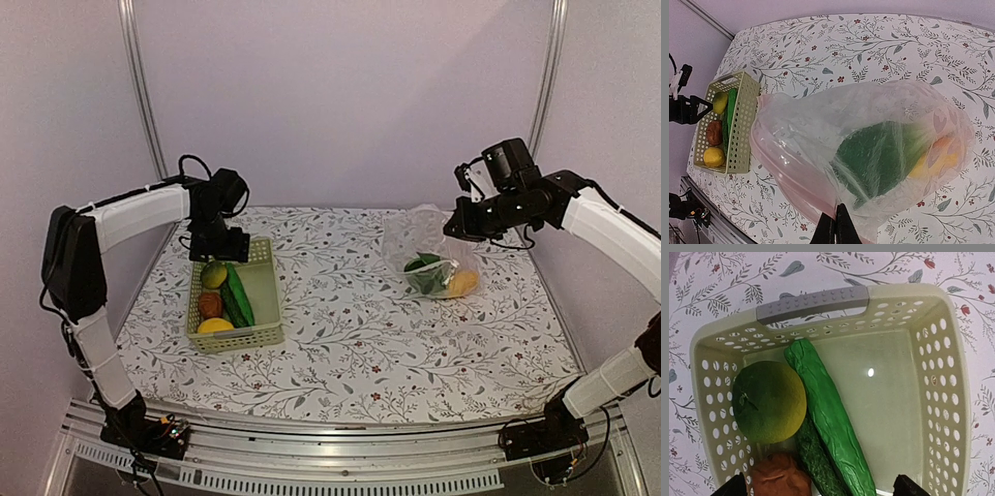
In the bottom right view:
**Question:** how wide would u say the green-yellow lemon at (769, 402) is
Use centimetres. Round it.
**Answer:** around 6 cm

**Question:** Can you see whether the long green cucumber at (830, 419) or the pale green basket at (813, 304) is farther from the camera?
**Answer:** the long green cucumber

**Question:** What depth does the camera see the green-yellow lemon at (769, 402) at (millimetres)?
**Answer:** around 141 mm

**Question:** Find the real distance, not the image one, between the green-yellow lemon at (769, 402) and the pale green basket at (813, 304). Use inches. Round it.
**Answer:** around 3 in

